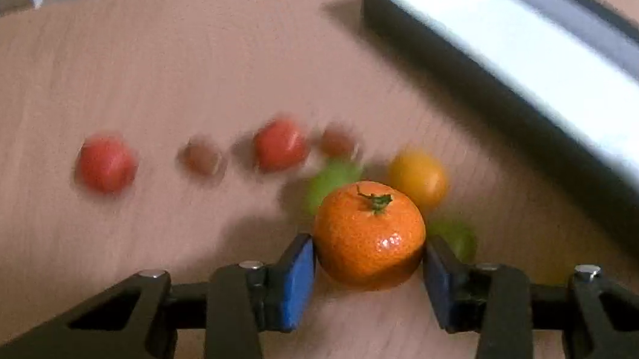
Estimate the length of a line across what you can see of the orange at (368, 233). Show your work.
Physical size: about 3.8 cm
Opposite edges: (358, 288), (379, 183)
Size in the image = sqrt((379 - 358)^2 + (288 - 183)^2) = 107 px
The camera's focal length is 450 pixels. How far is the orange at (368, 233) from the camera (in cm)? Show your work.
Distance from the camera = focal length * physical size / size in the image = 450 * 3.8 / 107 = 16.0 cm
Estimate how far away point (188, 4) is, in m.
0.380
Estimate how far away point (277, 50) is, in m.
0.331
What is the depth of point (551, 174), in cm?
25.3
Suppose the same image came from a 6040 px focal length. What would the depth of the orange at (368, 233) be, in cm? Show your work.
Distance from the camera = focal length * physical size / size in the image = 6040 * 3.8 / 107 = 214.5 cm
